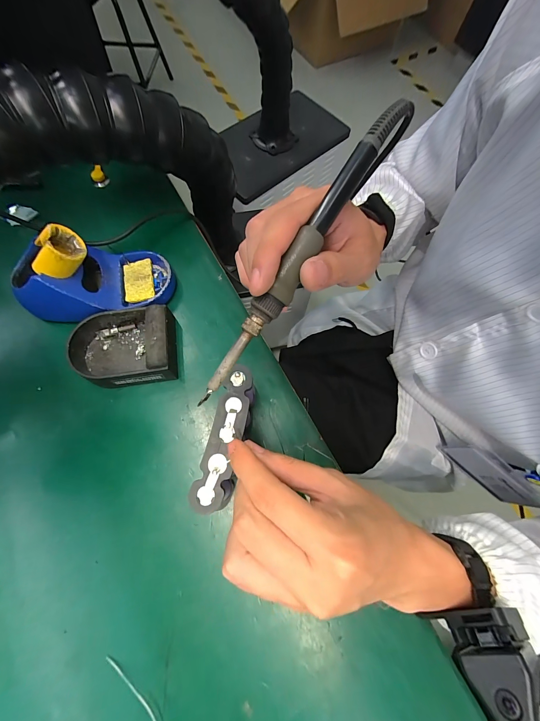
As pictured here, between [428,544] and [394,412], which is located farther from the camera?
[394,412]

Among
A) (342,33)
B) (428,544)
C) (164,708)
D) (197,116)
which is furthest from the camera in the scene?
(342,33)

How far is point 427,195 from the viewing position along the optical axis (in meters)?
0.32

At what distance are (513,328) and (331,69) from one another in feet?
7.92

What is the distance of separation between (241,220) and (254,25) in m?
0.37

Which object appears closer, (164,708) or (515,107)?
(515,107)

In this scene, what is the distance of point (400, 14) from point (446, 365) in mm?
2696

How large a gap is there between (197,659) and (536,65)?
0.48 meters

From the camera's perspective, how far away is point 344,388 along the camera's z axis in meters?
0.39

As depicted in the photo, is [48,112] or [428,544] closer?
[428,544]

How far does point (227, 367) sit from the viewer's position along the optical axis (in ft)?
0.59

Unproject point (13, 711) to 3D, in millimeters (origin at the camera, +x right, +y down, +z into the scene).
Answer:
(-195, 267, 221)

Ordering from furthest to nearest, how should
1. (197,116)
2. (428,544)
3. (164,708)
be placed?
1. (197,116)
2. (164,708)
3. (428,544)

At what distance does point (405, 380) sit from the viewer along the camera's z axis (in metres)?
0.37

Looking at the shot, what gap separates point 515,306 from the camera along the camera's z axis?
0.23m

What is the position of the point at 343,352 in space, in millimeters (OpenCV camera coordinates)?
(110, -11, 432)

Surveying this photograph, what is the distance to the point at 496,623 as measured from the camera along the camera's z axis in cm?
17.6

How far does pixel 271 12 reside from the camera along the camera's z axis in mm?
579

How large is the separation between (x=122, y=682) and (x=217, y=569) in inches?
4.05

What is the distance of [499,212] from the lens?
0.782 feet

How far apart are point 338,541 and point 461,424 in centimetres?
30.1

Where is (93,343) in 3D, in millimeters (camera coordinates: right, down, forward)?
(-195, -19, 320)

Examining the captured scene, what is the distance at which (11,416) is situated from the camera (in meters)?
0.29
